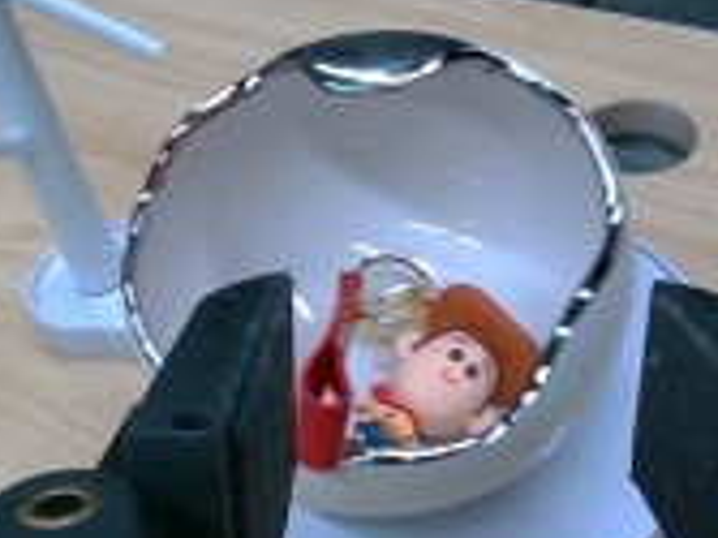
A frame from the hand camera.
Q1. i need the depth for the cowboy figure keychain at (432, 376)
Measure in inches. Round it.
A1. 10 inches from the camera.

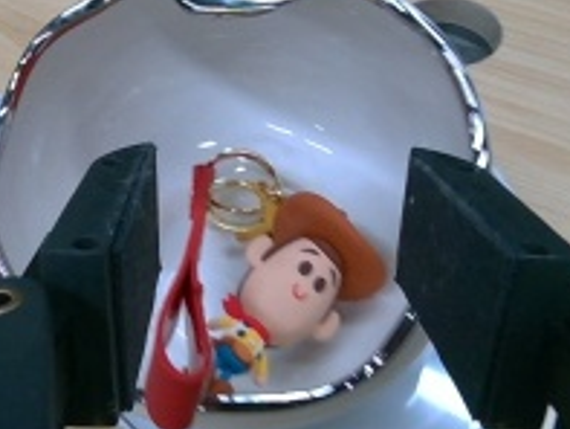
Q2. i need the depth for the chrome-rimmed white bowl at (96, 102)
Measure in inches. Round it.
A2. 8 inches from the camera.

